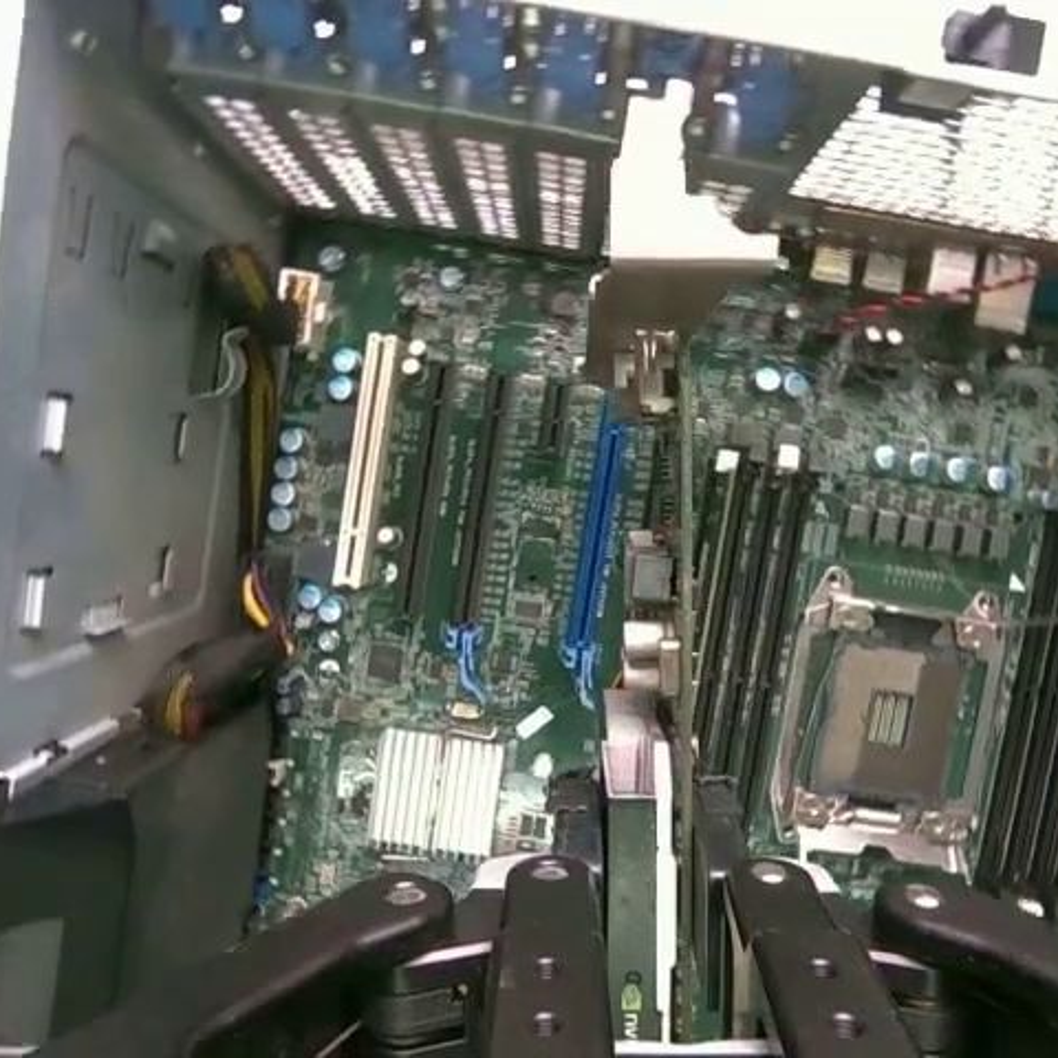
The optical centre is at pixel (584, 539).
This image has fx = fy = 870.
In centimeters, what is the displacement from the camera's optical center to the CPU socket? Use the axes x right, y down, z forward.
[11.0, 7.0, 31.5]
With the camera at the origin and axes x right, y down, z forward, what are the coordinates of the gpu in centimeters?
[0.7, 4.1, 13.2]
